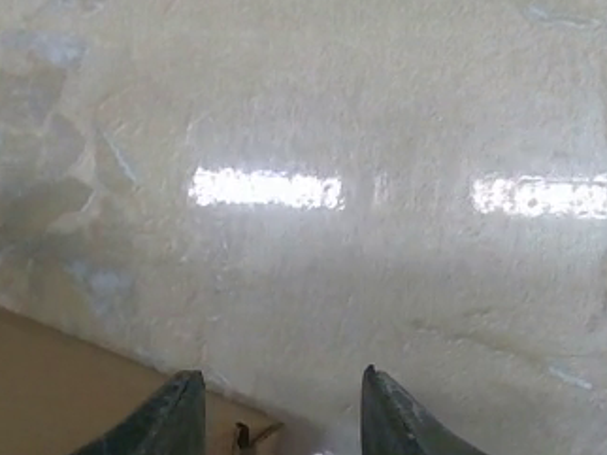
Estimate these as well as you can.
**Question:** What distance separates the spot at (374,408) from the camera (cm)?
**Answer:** 12.3

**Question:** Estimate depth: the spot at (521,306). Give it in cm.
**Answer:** 18.0

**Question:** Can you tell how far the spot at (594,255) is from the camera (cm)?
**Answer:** 17.5

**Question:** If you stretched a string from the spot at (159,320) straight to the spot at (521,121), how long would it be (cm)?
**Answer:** 11.0

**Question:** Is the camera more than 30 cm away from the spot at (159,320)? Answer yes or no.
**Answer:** No

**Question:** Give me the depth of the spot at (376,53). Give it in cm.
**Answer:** 19.5

